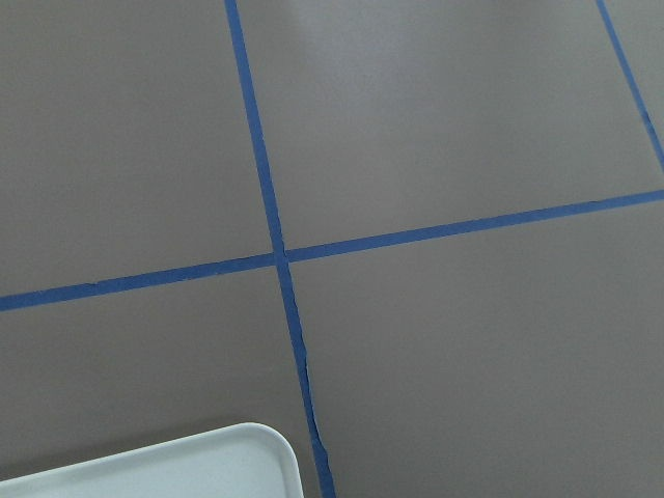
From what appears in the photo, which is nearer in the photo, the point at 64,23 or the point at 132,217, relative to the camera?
the point at 132,217

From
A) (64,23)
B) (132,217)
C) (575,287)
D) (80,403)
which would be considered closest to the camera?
(80,403)

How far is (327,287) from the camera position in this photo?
37.6 centimetres

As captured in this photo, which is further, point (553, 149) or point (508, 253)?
point (553, 149)

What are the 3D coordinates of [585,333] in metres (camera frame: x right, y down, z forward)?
(0.218, 0.071, 0.416)

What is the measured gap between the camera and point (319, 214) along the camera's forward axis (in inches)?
15.31

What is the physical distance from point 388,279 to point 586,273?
0.187 meters

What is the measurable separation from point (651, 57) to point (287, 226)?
44.3 centimetres

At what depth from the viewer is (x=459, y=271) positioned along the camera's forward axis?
1.325 feet

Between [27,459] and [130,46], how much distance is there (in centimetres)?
31.1

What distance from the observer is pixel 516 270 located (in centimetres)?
41.6

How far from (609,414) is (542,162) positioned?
8.96 inches

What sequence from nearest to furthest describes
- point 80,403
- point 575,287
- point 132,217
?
point 80,403
point 132,217
point 575,287

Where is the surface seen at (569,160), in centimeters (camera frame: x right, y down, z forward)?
(22.4, -8.7, 45.7)

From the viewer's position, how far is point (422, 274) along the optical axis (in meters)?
0.396

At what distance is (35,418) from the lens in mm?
312

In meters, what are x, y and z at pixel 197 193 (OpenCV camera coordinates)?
(-0.104, -0.045, 0.371)

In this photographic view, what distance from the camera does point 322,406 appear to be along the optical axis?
1.160ft

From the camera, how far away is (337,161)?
1.325 feet

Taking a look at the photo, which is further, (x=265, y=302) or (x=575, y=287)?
(x=575, y=287)

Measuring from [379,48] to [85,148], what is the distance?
0.867 ft

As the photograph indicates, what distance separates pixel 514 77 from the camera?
0.466 meters

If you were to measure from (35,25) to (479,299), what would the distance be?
41.7 cm
